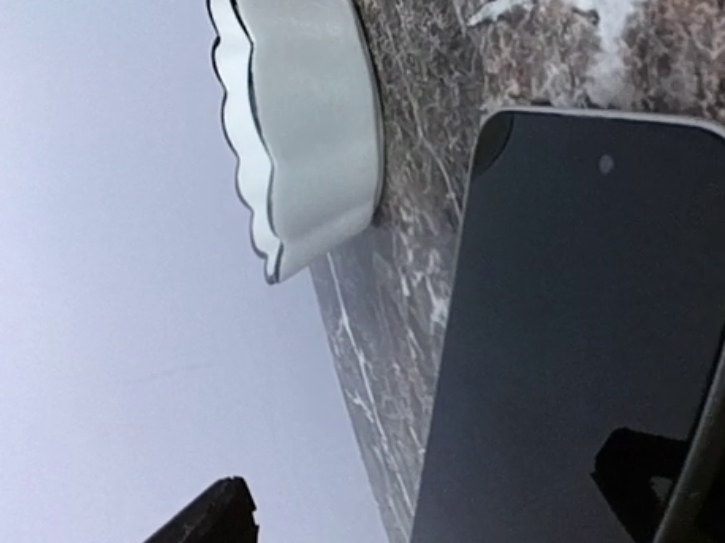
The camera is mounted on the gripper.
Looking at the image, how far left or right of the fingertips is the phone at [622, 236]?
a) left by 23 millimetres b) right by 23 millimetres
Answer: b
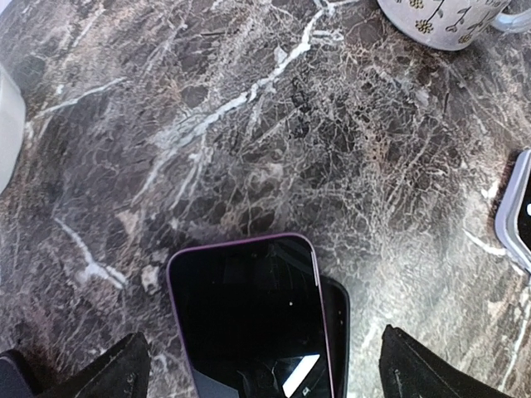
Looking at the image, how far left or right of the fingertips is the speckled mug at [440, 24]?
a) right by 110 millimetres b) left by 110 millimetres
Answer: a
